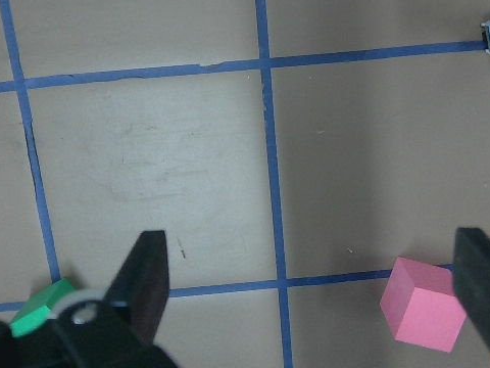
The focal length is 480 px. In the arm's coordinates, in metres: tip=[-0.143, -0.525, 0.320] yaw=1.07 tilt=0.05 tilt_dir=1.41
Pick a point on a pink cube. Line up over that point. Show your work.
Pink cube: at (421, 306)
Going straight down, the gripper lands at: (278, 99)
Error right in the picture ≈ 0.132 m
Error up in the picture ≈ -0.197 m
Picture right, in the arm's axes = (cos(yaw), sin(yaw)) = (cos(1.07), sin(1.07)) = (0.480, 0.877)
Picture up, in the arm's axes = (-sin(yaw), cos(yaw)) = (-0.877, 0.480)
Move = error right × picture right + error up × picture up = 0.132 × (0.480, 0.877) + (-0.197) × (-0.877, 0.480) = (0.236, 0.021) m
New position = tip + move = (-0.143, -0.525) + (0.236, 0.021) = (0.093, -0.504) m
Distance to move = √(0.236² + 0.021²) = 0.237 m
Lined up before moving (within 0.02 m)? 0.237 ≥ 0.02, so no
